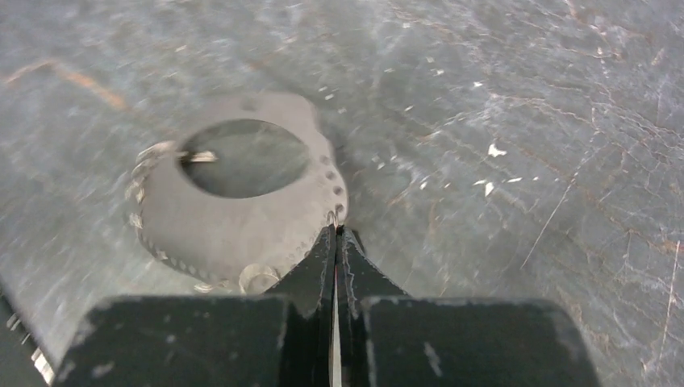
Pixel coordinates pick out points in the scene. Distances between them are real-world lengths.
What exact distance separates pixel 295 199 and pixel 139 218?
0.381ft

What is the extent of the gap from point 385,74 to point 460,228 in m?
0.116

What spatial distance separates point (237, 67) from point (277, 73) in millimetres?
31

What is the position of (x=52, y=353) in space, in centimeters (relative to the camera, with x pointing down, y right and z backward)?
(12.2, -22.1, -26.5)

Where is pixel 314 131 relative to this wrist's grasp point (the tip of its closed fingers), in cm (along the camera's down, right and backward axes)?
(-5.5, -1.4, -6.4)

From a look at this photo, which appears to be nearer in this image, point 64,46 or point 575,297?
point 575,297

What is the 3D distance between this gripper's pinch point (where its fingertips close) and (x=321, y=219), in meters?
0.052

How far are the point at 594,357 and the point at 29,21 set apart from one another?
479mm

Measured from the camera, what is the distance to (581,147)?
221 millimetres

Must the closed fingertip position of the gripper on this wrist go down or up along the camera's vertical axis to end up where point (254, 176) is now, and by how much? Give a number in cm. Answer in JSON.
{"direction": "up", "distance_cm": 2.9}

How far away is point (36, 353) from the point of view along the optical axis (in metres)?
0.266

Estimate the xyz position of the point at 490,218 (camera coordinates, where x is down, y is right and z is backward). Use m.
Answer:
(0.015, 0.098, -0.227)

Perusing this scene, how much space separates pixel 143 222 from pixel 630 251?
31.5 cm

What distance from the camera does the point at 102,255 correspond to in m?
0.263

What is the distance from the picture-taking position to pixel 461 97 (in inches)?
9.14

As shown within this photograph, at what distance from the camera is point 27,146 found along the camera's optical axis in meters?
0.275

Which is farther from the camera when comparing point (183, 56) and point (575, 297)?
point (183, 56)

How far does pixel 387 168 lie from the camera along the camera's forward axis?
237 mm

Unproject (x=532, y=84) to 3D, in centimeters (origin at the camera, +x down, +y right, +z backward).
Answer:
(-7.2, 12.6, -22.6)

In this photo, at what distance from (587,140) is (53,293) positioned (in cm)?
39.8

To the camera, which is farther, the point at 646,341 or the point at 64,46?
the point at 64,46

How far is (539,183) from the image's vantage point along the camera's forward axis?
22.4cm

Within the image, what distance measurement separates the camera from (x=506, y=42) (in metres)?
0.230

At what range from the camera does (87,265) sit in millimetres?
264

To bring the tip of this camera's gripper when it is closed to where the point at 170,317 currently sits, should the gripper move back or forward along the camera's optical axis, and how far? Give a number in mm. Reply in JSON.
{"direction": "back", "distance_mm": 117}
